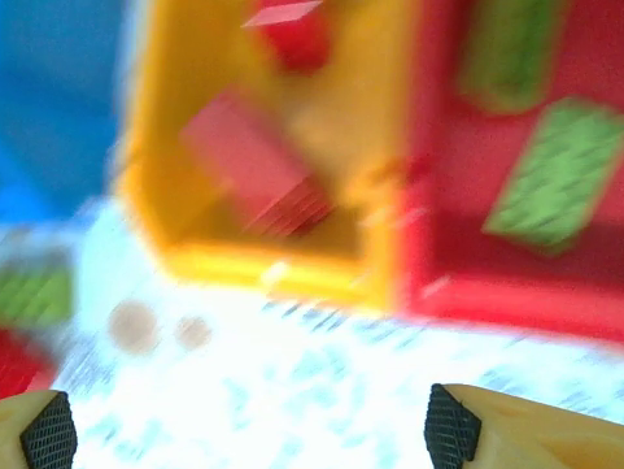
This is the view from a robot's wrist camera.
Question: From the camera's viewpoint, would 'go right of the long green brick @ [581, 139]' be a good hint for finding the red cube @ [289, 17]?
Answer: no

Question: If you number the objects in this photo along a horizontal line so that the red cube @ [289, 17] gets a larger number than the long green brick @ [581, 139], do you start counting from the left or right?
Answer: right

